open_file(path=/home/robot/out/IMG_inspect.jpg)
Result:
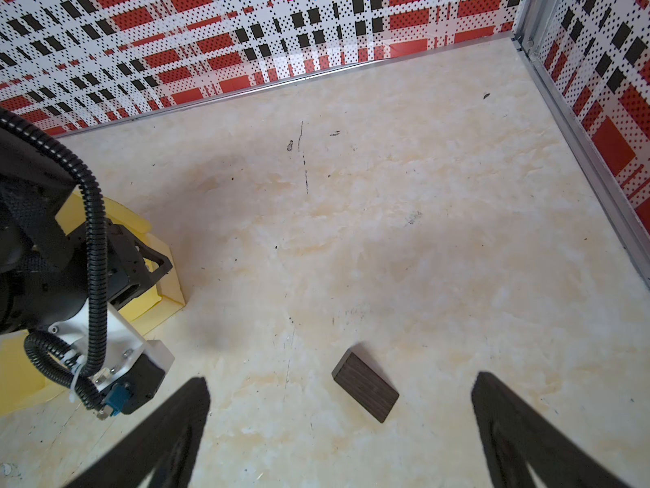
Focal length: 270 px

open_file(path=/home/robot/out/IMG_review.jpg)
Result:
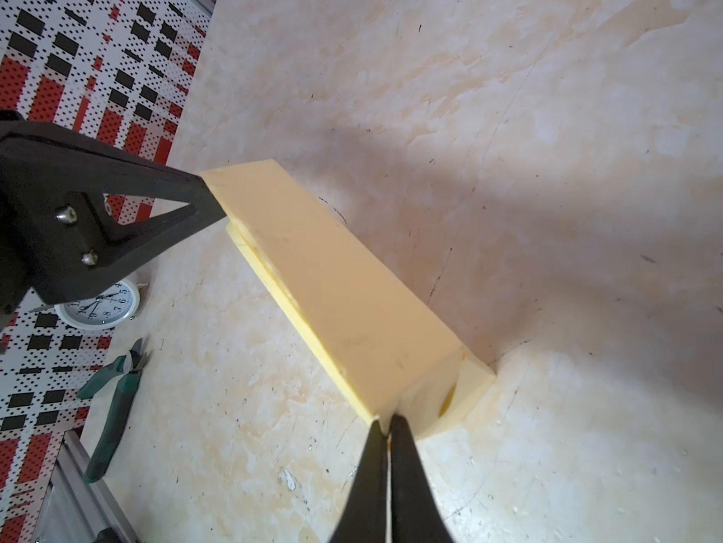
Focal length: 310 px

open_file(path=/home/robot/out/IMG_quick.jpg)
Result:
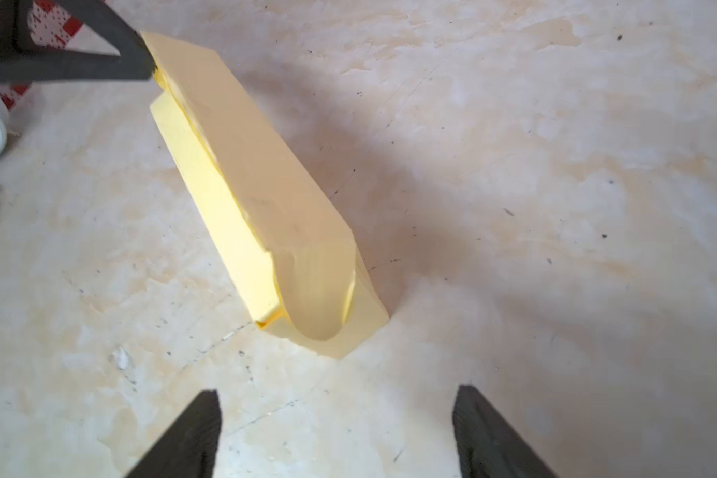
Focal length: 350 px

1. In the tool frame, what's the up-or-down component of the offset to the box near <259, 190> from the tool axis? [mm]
Up by 34 millimetres
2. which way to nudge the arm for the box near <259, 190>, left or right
Left
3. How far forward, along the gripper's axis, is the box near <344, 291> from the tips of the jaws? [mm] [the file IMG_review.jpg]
Around 40 millimetres
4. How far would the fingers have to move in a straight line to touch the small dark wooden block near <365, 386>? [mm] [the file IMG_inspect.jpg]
Around 187 millimetres
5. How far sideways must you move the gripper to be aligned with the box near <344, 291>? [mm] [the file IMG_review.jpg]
Left by 14 millimetres
